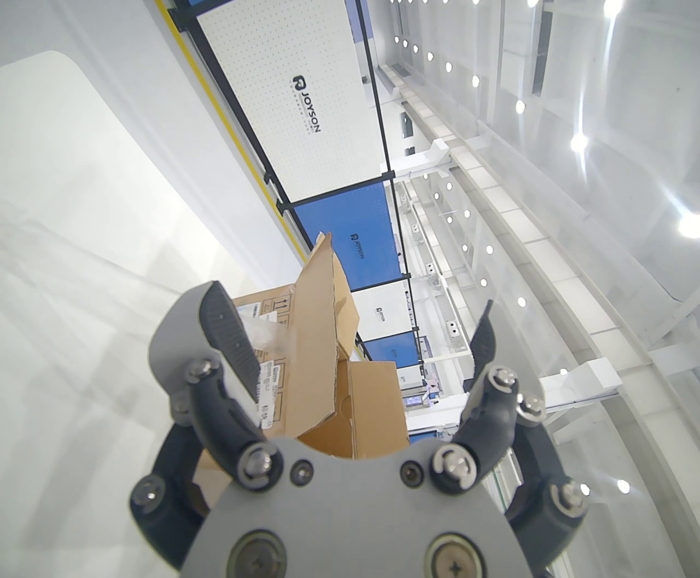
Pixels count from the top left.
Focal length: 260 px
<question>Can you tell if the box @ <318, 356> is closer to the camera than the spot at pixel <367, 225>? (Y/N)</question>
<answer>Y</answer>
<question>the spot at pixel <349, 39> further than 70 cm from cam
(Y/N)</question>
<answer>Y</answer>
